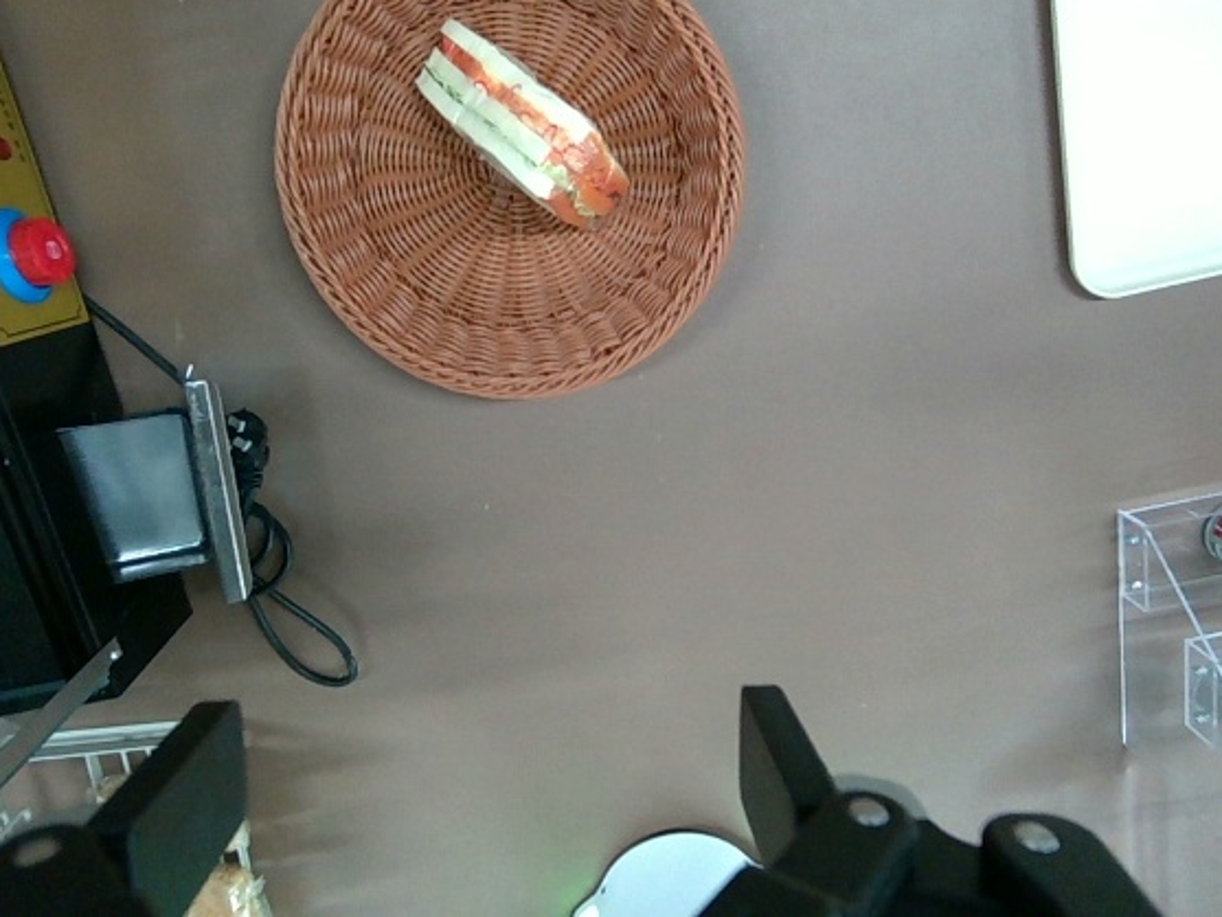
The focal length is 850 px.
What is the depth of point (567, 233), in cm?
58.1
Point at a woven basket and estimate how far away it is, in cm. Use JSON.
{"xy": [494, 301], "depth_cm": 59.2}
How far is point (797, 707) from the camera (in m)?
0.70
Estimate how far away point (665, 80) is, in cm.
55.4
